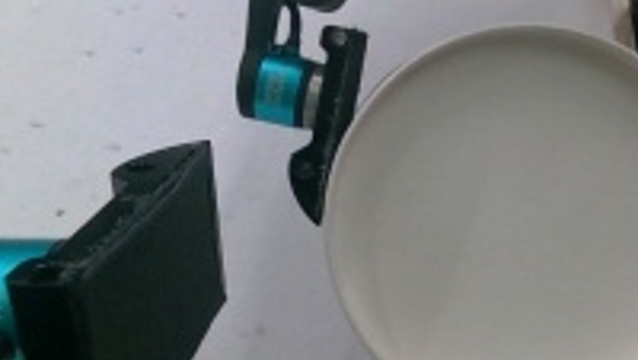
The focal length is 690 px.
What's the distance to the cup at (527, 224) from the camera position?
1: 256 millimeters
2: 95 millimeters
3: 156 millimeters
=> 2
Tell me the distance from the camera to the spot at (119, 332).
1: 49 millimeters
2: 78 millimeters
3: 126 millimeters
4: 202 millimeters
=> 2
Can you measure the spot at (119, 332) to the cup at (527, 224)?
1: 108 millimeters
2: 216 millimeters
3: 54 millimeters
=> 3
Looking at this photo, is the spot at (435, 68) or the spot at (295, 55) farther from where the picture was taken?
1: the spot at (435, 68)
2: the spot at (295, 55)
=> 2
Estimate the real-world distance between the spot at (295, 55) and the spot at (103, 326).
1: 125 millimeters
2: 84 millimeters
3: 38 millimeters
4: 57 millimeters
=> 2
Where along the depth axis is the spot at (566, 342), counting from the camera?
1: 404 millimeters
2: 195 millimeters
3: 94 millimeters
=> 3
